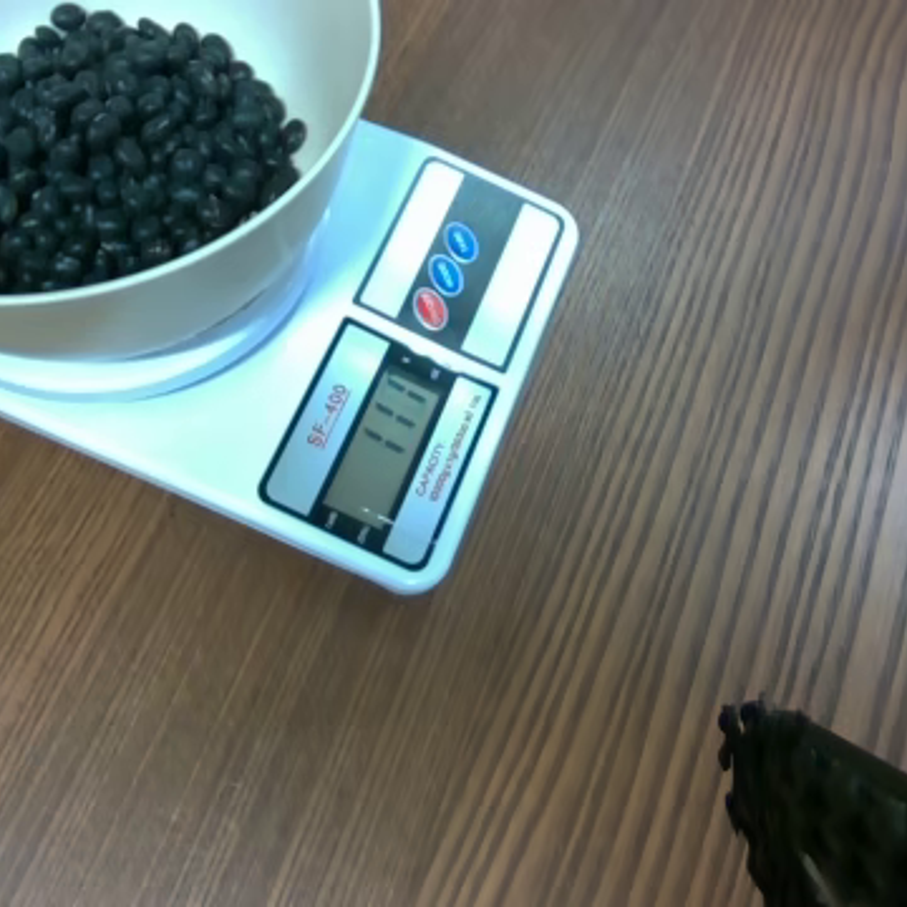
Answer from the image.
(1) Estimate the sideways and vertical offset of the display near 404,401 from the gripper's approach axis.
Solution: 0.4 in to the right, then 1.1 in down
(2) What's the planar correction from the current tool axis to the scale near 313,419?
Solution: 0.7 in to the left, then 1.2 in down
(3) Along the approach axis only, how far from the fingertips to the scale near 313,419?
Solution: 6.5 in
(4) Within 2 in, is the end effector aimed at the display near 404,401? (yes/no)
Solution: yes
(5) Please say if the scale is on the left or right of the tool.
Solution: left
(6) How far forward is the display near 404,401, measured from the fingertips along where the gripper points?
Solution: 6.8 in
